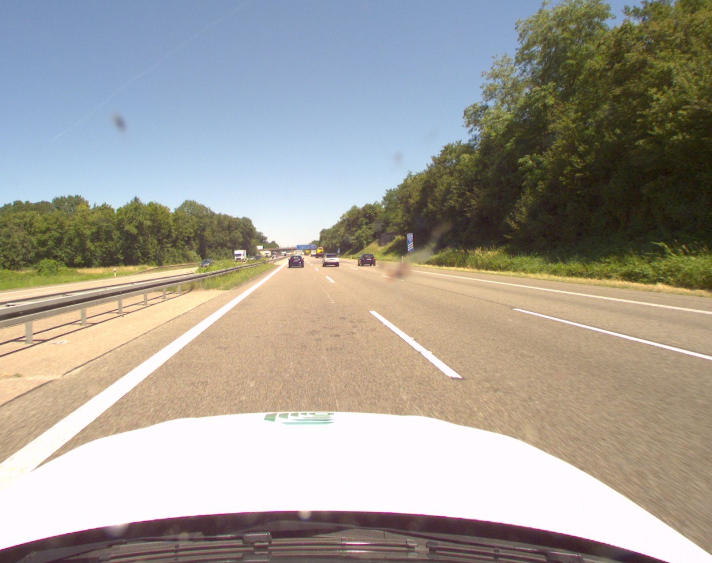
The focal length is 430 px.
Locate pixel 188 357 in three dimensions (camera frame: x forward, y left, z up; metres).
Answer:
(6.25, 2.53, -1.11)

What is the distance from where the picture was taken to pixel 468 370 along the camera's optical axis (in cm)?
581

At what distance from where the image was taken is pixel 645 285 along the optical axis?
1826 cm

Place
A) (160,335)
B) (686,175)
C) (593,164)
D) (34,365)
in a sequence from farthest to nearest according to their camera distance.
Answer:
(593,164) > (686,175) > (160,335) > (34,365)

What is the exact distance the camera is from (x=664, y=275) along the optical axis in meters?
19.4

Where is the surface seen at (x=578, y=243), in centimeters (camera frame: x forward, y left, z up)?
(3003, -1394, 254)

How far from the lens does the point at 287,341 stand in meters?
7.43

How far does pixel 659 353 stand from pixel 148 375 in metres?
7.08

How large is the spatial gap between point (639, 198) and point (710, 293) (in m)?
11.6

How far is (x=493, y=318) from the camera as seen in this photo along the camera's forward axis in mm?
10288

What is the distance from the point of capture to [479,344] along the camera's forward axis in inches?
293

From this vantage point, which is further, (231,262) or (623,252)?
(231,262)

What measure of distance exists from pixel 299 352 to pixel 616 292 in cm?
1351

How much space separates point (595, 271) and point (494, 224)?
824 inches

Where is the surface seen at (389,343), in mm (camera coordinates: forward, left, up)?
(7424, -485, -1004)

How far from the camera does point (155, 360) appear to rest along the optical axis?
599 centimetres

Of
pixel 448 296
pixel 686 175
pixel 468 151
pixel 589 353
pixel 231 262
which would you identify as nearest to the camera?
pixel 589 353

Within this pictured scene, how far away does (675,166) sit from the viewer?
23378mm

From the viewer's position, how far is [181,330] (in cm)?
846

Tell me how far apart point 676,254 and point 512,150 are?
760 inches

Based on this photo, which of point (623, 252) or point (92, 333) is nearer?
point (92, 333)

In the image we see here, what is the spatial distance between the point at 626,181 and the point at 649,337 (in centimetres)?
2078

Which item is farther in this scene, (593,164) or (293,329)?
(593,164)
